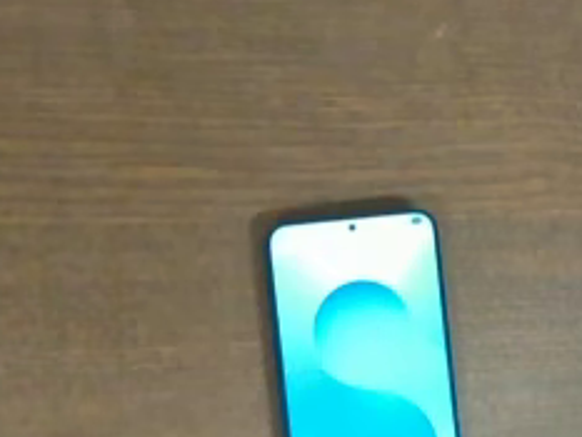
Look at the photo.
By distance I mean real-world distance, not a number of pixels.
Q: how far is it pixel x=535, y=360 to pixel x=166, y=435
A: approx. 0.169 m
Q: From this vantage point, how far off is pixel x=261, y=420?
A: approx. 0.343 m
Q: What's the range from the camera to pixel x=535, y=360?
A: approx. 0.367 m
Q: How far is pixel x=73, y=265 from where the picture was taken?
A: approx. 0.336 m
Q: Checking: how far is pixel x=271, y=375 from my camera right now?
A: approx. 0.346 m
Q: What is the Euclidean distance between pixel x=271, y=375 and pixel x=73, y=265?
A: approx. 0.095 m
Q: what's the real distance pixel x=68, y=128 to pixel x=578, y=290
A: approx. 0.239 m
